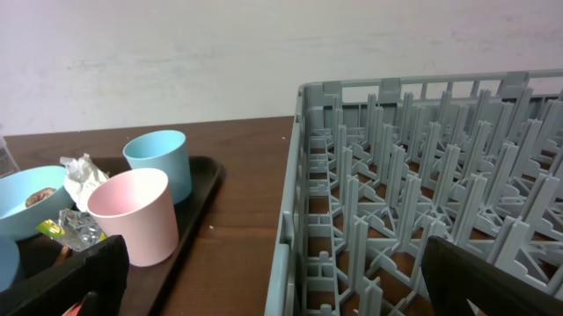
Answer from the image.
<question>by how far is the brown serving tray seen at (149, 279) above or below the gripper axis in the wrist cam image
Use centimetres. Just the number. Count up as positive.</question>
<answer>-16.2</answer>
<question>What's the distance between the gripper's fingertips and the white tissue seen at (84, 178) in centimetres? Just the number.</question>
<answer>39.8</answer>
<question>Forward gap along the tool axis between gripper tips and the brown serving tray seen at (149, 279) in centimetres? Just the number.</question>
<answer>13.7</answer>
<question>Operator check: the brown serving tray seen at (149, 279) left or right of TCP?</question>
<answer>left</answer>
